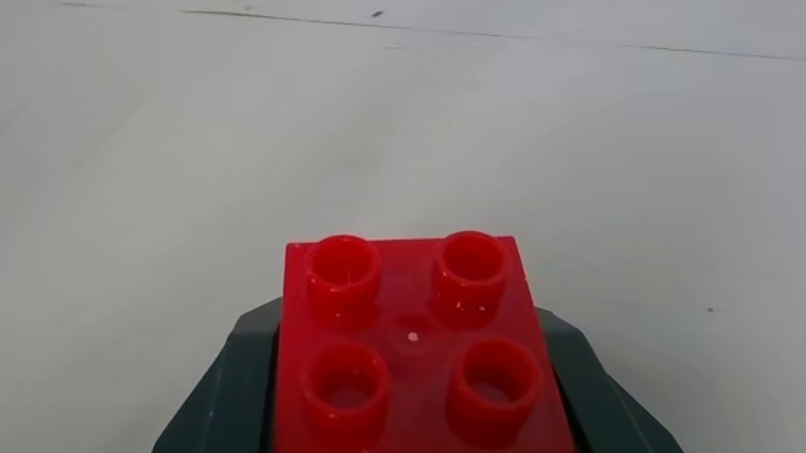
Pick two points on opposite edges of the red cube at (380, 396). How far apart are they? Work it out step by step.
Physical size ≈ 3.2 cm
Edges: (276, 399), (558, 392)
Size in the image = sqrt((558 - 276)^2 + (399 - 392)^2) = 282 px
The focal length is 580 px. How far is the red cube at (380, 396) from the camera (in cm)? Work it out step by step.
Depth = focal length * physical size / size in the image = 580 * 3.2 / 282 = 6.6 cm
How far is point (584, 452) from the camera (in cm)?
6.1
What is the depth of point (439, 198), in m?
0.136
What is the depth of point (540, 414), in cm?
6.3
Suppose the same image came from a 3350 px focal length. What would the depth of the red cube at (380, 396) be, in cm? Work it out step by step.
Depth = focal length * physical size / size in the image = 3350 * 3.2 / 282 = 38.0 cm
